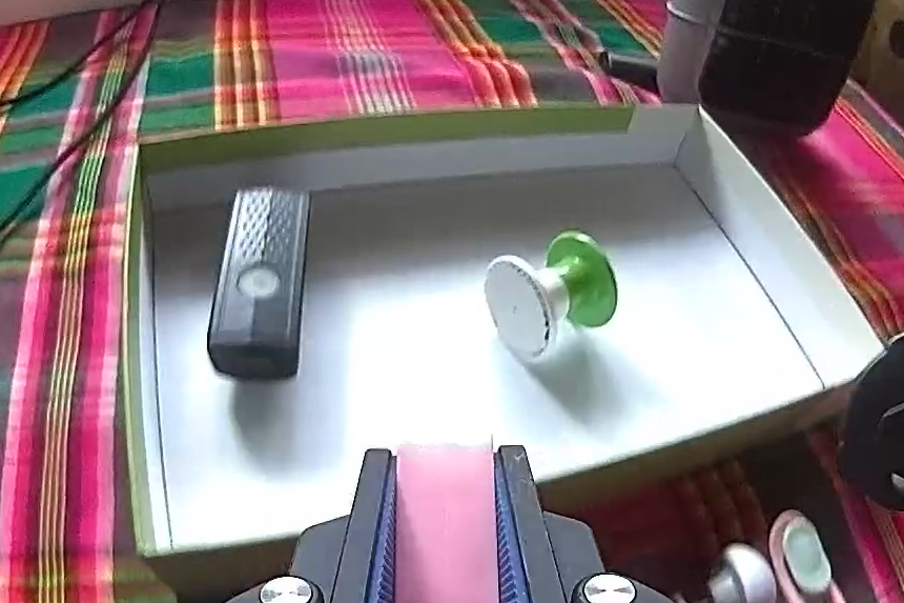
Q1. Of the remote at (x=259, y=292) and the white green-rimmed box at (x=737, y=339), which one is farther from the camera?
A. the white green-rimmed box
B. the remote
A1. A

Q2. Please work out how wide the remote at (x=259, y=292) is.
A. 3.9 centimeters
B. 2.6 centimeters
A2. B

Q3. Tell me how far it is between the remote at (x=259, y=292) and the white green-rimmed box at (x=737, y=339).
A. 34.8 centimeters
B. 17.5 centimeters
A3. B

